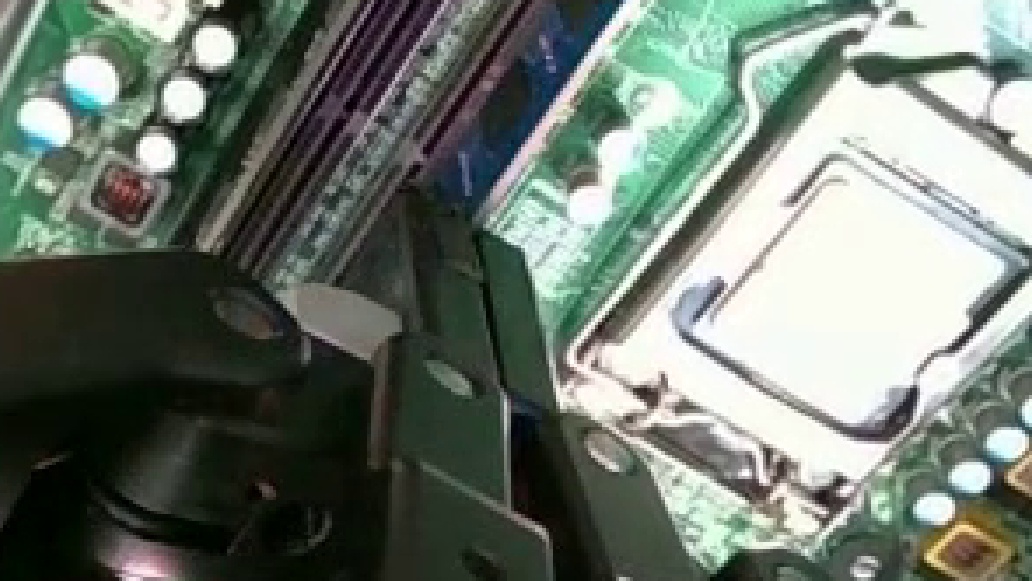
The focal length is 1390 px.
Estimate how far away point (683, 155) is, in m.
0.193
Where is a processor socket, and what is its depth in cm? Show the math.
Position in the image: (879, 246)
Endpoints: (697, 427), (984, 126)
Apparent size = √((984 - 697)² + (427 - 126)²) = 416 px
Physical size ≈ 5.9 cm
Distance from the camera = focal length × physical size / apparent size = 1390 × 5.9 / 416 = 19.7 cm
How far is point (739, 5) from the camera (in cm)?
18.2
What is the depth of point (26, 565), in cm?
11.2
